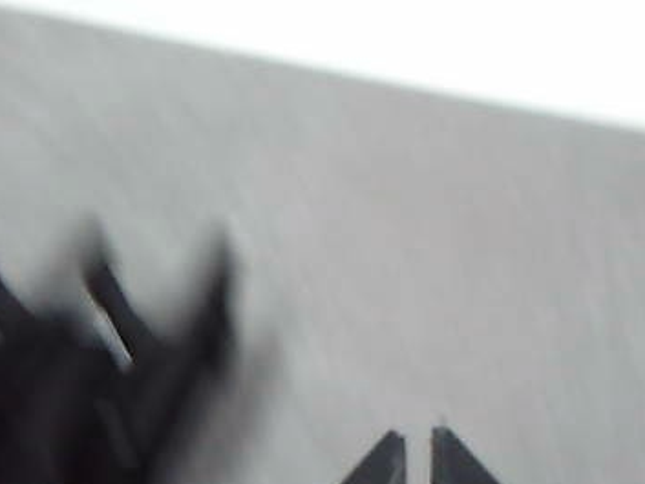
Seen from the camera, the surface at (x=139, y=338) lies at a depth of 0.368 m.
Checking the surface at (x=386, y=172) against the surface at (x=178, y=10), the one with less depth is the surface at (x=386, y=172).
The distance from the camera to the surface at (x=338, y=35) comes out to 0.696 m.
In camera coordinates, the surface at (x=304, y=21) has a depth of 0.698 m.
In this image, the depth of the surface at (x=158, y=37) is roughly 0.712 m.
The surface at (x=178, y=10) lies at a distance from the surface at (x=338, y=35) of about 0.139 m.
